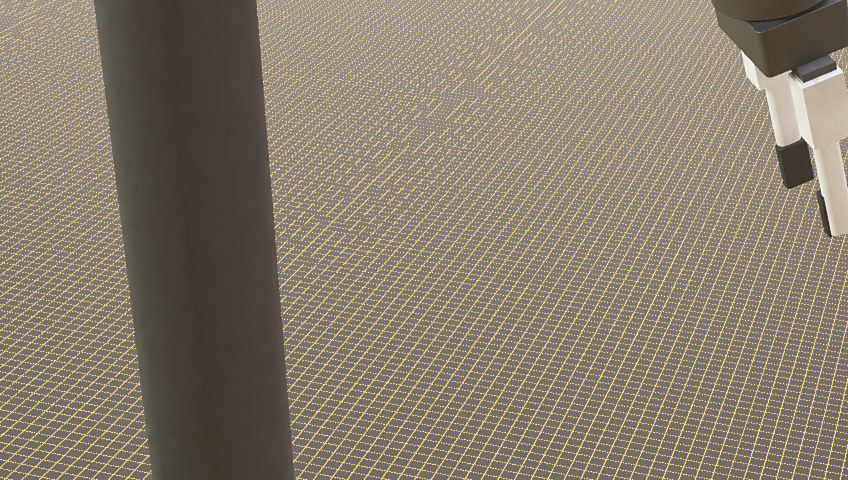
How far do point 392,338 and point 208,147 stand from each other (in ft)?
3.07

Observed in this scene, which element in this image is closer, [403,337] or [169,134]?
[169,134]

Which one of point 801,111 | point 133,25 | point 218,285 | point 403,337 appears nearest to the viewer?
point 133,25

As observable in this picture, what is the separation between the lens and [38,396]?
58.42 inches

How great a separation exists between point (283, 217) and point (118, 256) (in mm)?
188

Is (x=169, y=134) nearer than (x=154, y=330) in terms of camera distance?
Yes

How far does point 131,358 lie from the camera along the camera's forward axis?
155.4cm

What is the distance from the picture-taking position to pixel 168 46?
0.67 meters

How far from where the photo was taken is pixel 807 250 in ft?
6.06

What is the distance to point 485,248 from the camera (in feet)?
5.94

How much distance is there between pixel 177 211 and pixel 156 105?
43 mm

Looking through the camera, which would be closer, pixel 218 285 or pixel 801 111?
pixel 218 285

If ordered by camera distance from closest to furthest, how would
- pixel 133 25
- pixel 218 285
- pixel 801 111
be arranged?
pixel 133 25, pixel 218 285, pixel 801 111

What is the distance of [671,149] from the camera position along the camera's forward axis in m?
2.11

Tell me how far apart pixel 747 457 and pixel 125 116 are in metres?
0.87

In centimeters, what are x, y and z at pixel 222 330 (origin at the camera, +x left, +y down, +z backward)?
(7.9, 3.5, -72.4)

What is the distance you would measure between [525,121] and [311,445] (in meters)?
0.83

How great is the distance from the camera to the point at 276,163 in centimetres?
200.4

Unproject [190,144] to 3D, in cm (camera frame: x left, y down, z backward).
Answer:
(8.6, -3.5, -68.5)

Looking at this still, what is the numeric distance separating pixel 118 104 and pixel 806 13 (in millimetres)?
464

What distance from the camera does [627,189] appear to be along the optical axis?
198.2cm

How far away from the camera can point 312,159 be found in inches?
79.57

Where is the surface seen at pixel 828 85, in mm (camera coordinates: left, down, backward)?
(-224, -86, -1028)
